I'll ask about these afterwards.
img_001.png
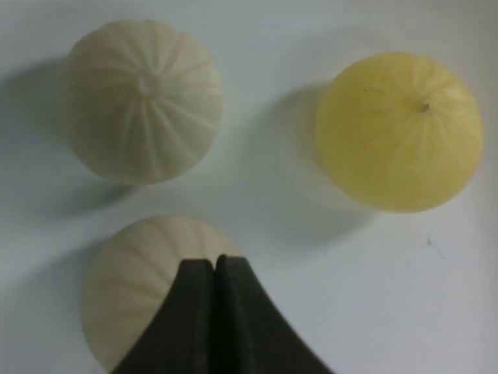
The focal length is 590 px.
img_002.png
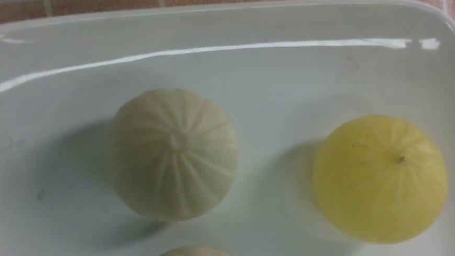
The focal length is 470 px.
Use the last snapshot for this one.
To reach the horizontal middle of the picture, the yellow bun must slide left.
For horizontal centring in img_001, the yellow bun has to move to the left.
